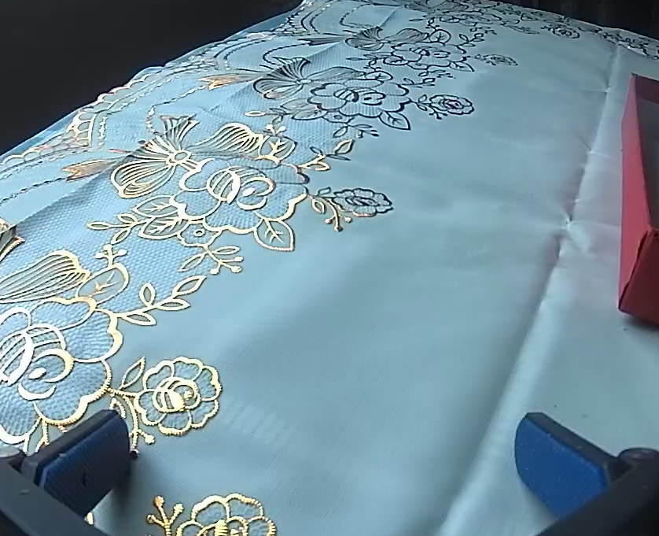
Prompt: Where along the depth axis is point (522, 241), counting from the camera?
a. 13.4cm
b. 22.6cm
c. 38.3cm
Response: b. 22.6cm

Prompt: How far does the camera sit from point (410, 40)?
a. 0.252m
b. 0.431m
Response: b. 0.431m

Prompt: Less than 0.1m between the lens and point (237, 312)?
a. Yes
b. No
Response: b. No

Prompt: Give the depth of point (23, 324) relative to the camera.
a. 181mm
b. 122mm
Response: a. 181mm

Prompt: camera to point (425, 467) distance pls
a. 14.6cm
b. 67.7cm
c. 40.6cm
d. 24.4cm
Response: a. 14.6cm

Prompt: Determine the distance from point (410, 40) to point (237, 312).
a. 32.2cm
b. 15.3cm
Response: a. 32.2cm

